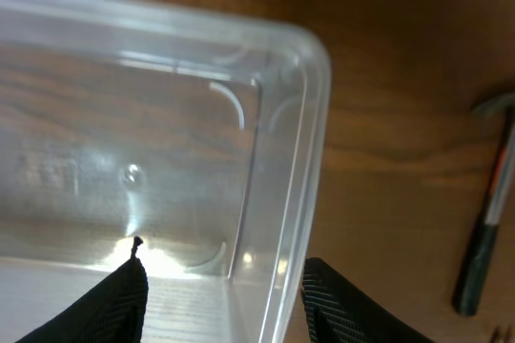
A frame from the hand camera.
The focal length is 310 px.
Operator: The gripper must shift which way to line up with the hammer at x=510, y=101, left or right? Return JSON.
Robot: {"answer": "right"}
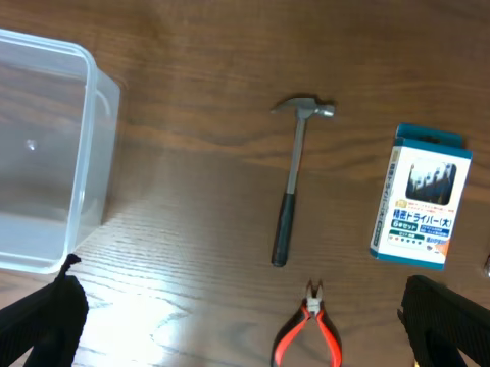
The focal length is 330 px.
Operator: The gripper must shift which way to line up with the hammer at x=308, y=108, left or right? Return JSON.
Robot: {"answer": "right"}
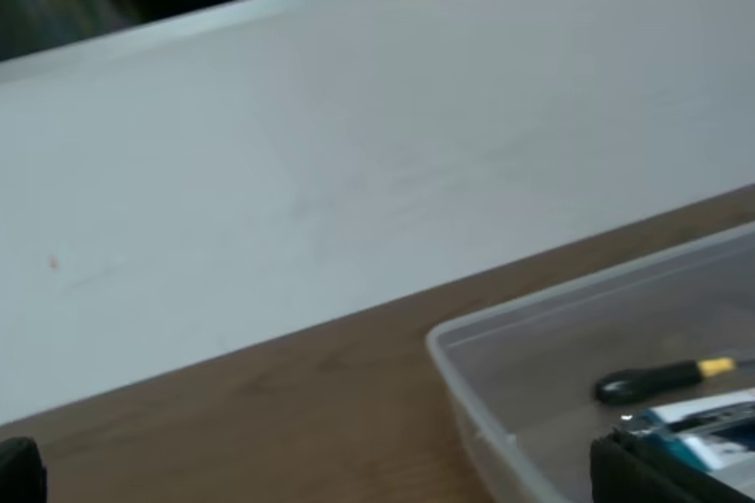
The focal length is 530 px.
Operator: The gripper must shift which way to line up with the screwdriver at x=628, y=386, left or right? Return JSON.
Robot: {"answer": "right"}
